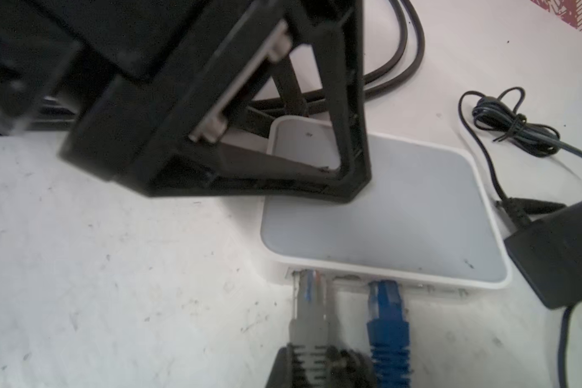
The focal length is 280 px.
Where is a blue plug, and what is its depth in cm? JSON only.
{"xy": [385, 300], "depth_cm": 10.0}
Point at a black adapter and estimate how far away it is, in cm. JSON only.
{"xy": [578, 248], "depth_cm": 12.2}
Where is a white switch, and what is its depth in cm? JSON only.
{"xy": [385, 221], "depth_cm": 11.3}
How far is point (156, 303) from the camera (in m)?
0.102
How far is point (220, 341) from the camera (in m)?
0.100
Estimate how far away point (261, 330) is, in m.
0.104
